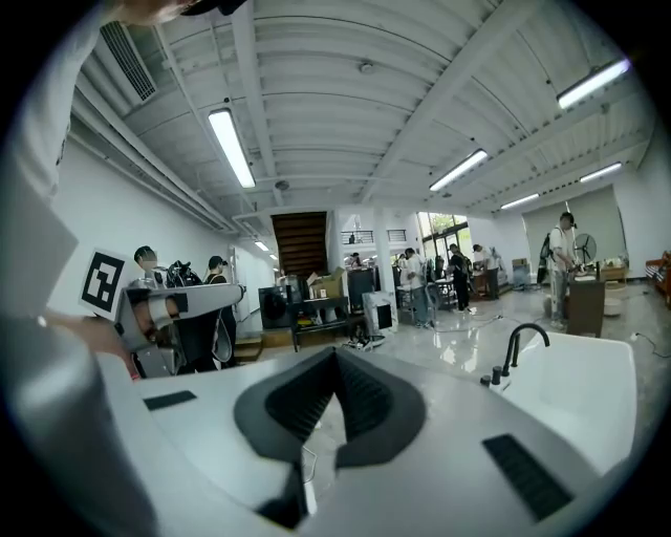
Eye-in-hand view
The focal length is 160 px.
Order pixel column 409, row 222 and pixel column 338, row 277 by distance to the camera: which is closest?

Pixel column 338, row 277.

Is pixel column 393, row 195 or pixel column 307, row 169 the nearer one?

Pixel column 307, row 169 is nearer the lens.

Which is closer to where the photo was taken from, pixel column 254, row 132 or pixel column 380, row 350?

Pixel column 254, row 132, by the look of it.

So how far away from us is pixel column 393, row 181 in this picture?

That's 8.5 feet.

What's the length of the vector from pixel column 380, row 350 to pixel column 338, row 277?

About 5.1 feet apart.

